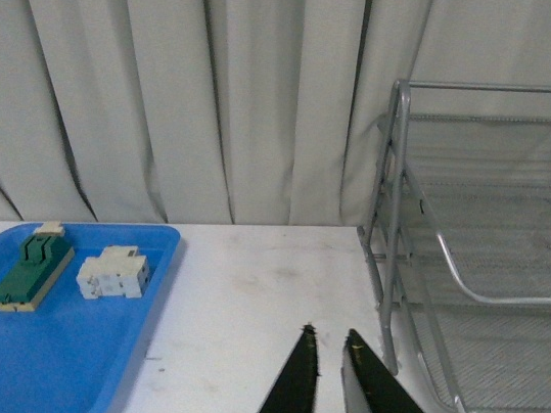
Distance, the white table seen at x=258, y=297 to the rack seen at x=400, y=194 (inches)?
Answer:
8.7 inches
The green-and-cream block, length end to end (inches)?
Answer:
5.0 inches
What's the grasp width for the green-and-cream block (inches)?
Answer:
2.1 inches
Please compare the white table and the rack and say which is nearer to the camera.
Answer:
the rack
